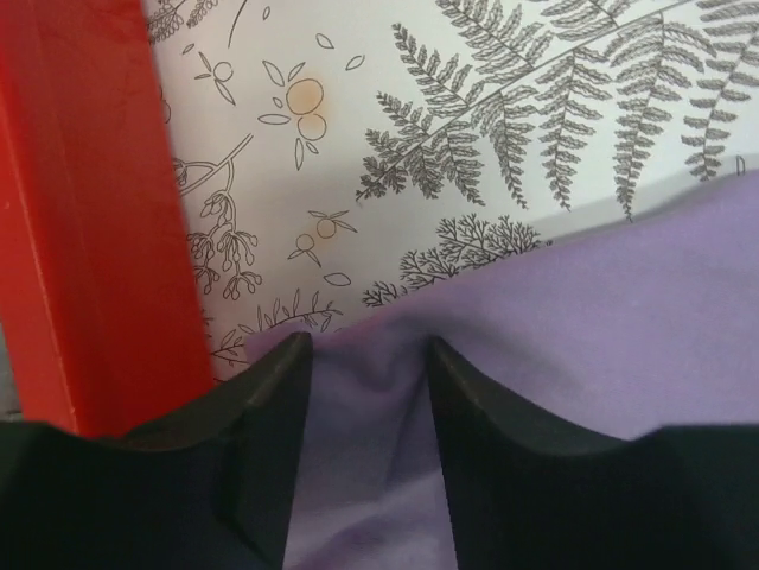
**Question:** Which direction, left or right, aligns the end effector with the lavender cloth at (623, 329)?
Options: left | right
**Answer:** right

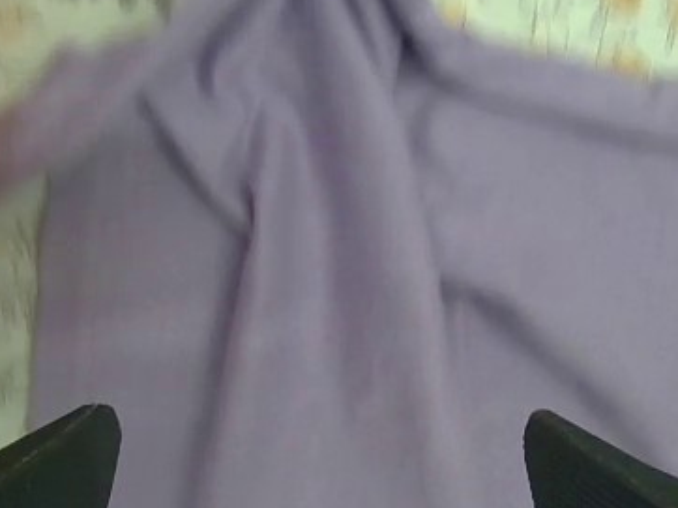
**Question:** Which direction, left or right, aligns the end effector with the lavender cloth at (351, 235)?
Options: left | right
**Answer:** right

